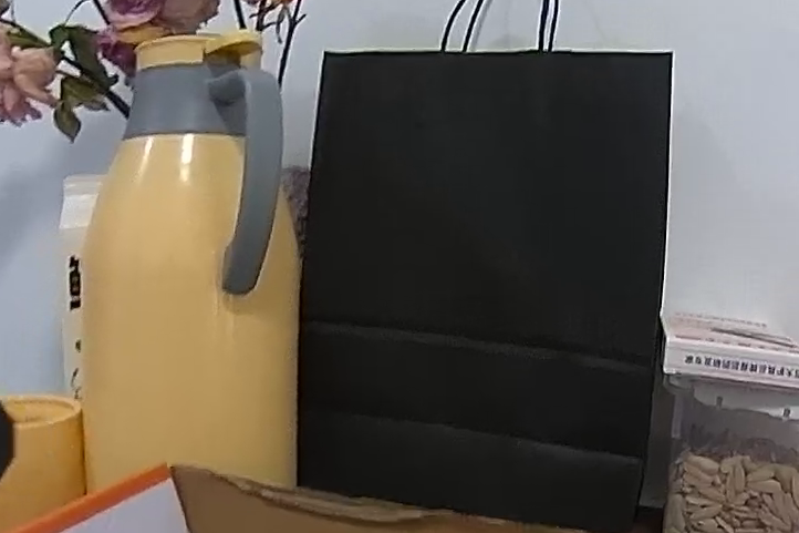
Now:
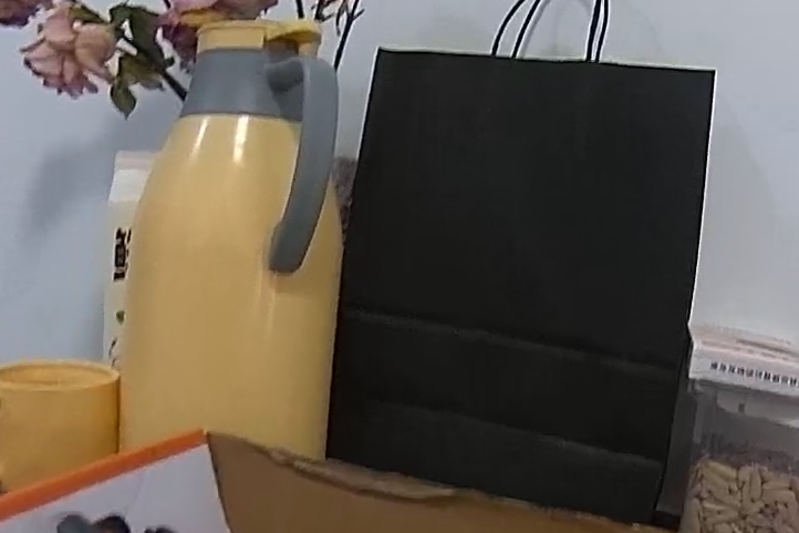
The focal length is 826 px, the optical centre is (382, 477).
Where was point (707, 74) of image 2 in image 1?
[664, 57]
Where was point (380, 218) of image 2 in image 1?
[336, 227]
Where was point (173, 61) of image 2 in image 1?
[116, 79]
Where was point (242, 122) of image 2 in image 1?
[187, 140]
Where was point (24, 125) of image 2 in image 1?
out of view
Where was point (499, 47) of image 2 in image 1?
[448, 41]
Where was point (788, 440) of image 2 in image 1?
[770, 427]
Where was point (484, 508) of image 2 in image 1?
[458, 528]
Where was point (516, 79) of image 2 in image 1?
[467, 74]
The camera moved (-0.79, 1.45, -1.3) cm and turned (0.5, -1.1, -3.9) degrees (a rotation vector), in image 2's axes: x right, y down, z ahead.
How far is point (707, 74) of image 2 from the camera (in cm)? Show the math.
Match in image 1: (664, 57)
Lens distortion: too large to triangulate
Estimated depth ≈ 44.8 cm
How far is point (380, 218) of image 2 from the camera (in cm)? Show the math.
Match in image 1: (336, 227)
Lens distortion: too large to triangulate
Estimated depth ≈ 57.6 cm
